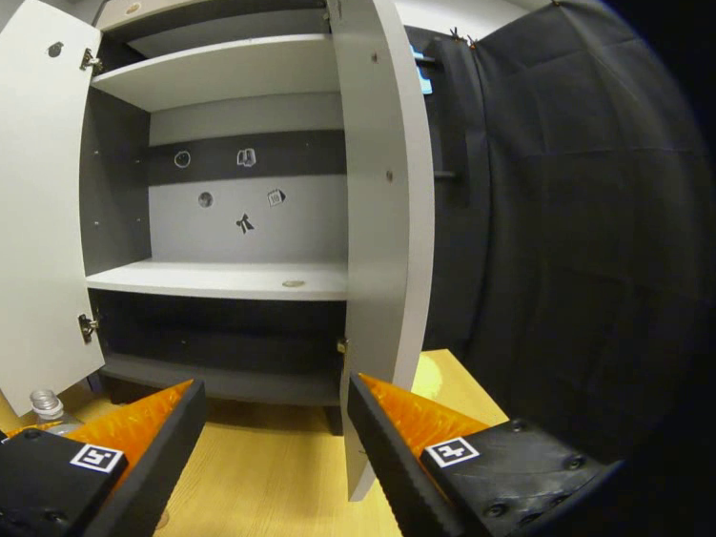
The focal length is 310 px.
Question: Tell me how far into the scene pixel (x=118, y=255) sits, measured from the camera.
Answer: Maybe 478 mm.

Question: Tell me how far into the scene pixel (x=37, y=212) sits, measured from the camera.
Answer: Maybe 245 mm.

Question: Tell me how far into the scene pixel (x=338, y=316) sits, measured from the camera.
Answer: Maybe 726 mm.

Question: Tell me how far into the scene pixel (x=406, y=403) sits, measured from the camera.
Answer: Maybe 119 mm.

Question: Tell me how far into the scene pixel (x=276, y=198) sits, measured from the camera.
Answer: Maybe 614 mm.

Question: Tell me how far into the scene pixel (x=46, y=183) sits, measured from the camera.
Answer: Maybe 252 mm.

